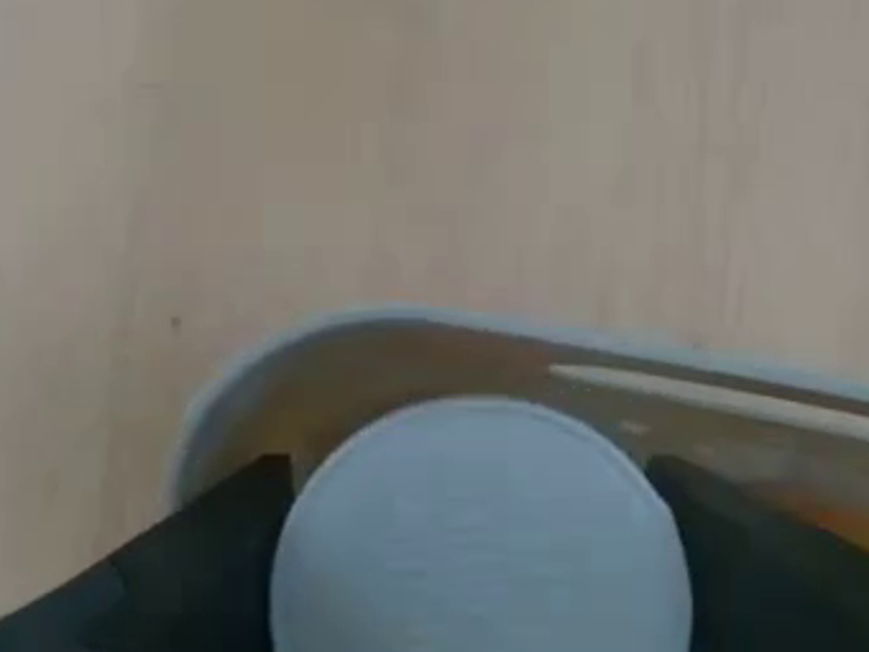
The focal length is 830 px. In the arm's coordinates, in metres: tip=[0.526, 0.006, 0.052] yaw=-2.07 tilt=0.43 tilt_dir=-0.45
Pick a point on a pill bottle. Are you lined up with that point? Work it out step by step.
Pill bottle: at (481, 607)
Spot straight below the gripper: (464, 514)
Error right in the picture ≈ 0.001 m
Error up in the picture ≈ -0.008 m
Picture right, in the arm's axes = (cos(yaw), sin(yaw)) = (cos(-2.07), sin(-2.07)) = (-0.479, -0.878)
Picture up, in the arm's axes = (-sin(yaw), cos(yaw)) = (0.878, -0.479)
Move = error right × picture right + error up × picture up = 0.001 × (-0.479, -0.878) + (-0.008) × (0.878, -0.479) = (-0.008, 0.003) m
Goal = tip + move = (0.526, 0.006) + (-0.008, 0.003) = (0.518, 0.009) m
Length of the move = √((-0.008)² + 0.003²) = 0.009 m
Lined up (within 0.02 m)? 0.009 < 0.02, so yes
